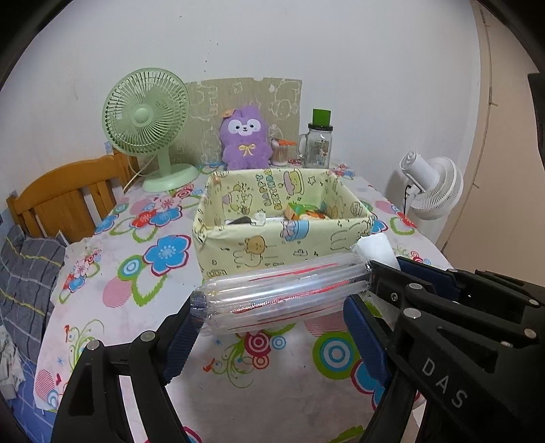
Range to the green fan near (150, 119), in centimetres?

33.9

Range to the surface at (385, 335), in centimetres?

6.7

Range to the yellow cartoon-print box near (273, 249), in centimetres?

21.3

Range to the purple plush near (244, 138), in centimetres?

51.8

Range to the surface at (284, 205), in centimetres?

34.9

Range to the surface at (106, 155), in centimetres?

50.4

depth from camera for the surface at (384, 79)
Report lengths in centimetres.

53.8

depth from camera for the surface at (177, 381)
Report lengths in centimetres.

15.8

